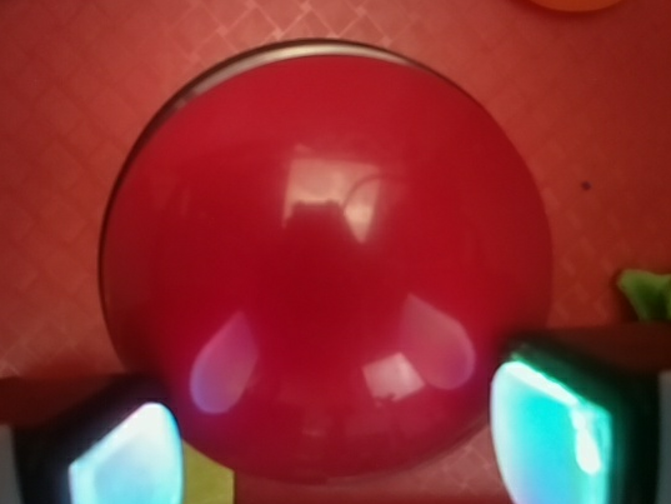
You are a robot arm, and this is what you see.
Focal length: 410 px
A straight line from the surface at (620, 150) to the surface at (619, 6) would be 1.4 inches long.
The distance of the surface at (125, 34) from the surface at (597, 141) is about 4.3 inches.
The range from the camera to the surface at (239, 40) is 3.3 inches.
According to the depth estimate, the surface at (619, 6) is 3.6 inches from the camera.
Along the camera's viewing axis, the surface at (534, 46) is 3.6 inches out.
